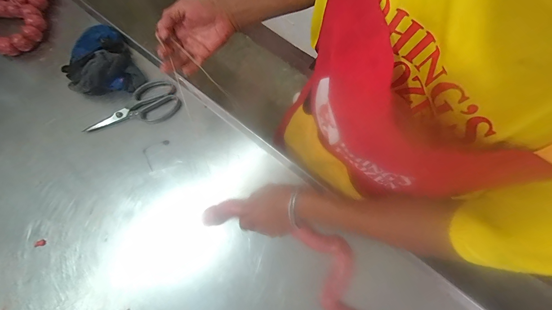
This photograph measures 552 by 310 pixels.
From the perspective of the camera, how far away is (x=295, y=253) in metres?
0.442

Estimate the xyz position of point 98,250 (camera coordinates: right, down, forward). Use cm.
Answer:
(-33.6, 18.1, 48.0)

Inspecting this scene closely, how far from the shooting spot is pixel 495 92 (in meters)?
0.162

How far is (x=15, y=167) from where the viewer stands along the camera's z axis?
0.533 m

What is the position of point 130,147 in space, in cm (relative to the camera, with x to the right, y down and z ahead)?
(-29.9, -1.5, 52.1)

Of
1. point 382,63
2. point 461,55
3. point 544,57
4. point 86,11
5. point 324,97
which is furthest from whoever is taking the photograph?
point 86,11

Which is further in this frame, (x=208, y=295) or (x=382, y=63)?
(x=208, y=295)

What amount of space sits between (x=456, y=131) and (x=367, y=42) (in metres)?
0.099

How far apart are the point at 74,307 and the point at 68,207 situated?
18.4cm

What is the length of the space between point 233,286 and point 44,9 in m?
0.794

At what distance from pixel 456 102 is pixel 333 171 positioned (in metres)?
0.293

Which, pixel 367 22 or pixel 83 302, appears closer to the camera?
pixel 367 22

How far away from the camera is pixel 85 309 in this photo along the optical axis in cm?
44.9

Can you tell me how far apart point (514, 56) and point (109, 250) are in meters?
0.609

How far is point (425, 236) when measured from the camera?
1.031ft

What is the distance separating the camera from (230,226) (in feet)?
1.602

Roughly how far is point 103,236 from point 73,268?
7.1 centimetres

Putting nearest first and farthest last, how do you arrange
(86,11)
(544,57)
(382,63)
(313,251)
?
(544,57)
(382,63)
(313,251)
(86,11)

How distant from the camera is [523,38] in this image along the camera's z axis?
13.9cm

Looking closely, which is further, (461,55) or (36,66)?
(36,66)

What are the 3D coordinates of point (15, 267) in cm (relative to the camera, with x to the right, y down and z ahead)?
(-49.3, 21.3, 48.0)

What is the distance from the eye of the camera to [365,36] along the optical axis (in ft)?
0.689

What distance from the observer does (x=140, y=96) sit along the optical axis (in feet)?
1.811
